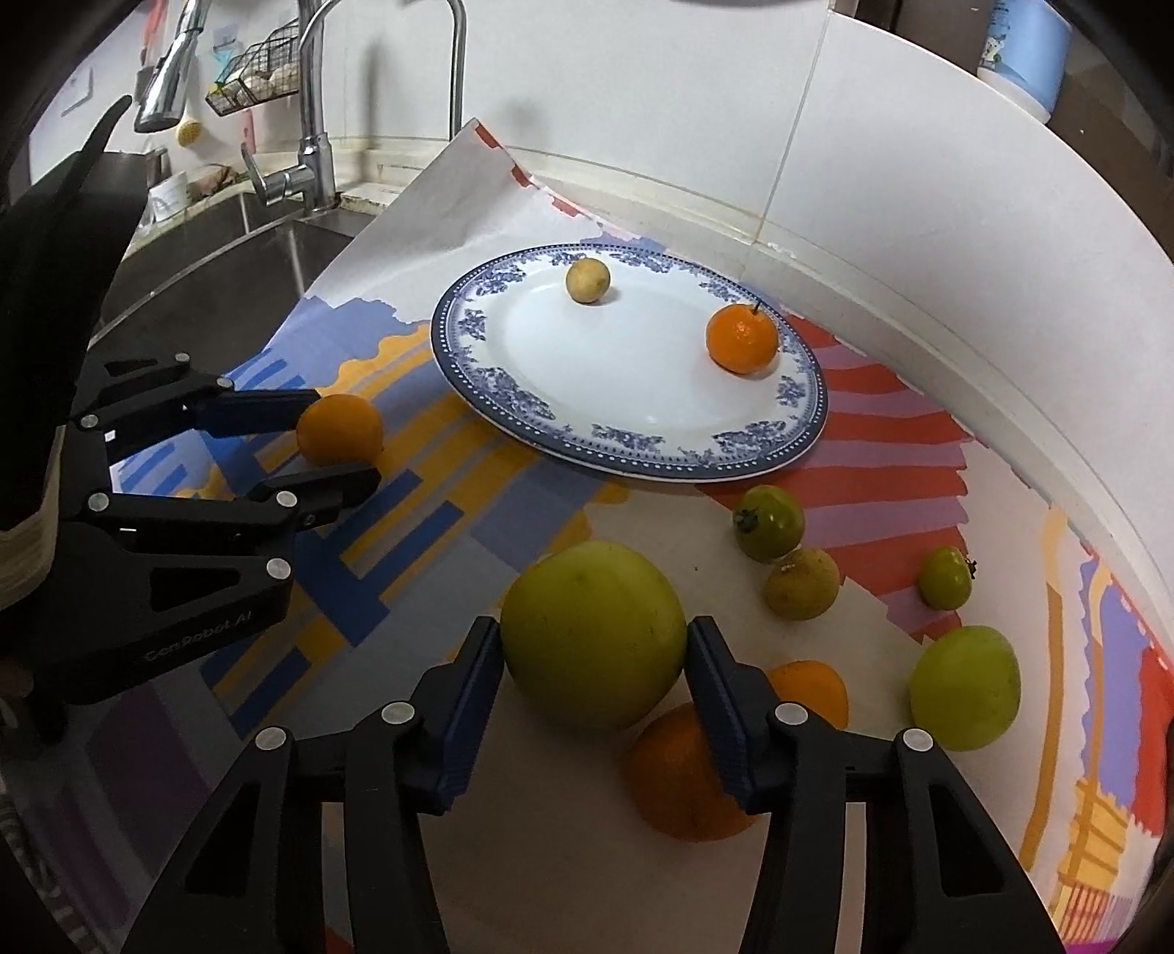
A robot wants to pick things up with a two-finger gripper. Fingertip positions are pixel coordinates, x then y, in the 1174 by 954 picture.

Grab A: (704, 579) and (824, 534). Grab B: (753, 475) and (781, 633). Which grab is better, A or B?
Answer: A

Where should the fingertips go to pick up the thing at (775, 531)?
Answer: [[729, 583], [815, 544]]

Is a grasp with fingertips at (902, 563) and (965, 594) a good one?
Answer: Yes

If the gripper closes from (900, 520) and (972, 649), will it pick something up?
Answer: Yes

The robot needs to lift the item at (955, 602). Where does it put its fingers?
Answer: [[910, 541], [960, 632]]

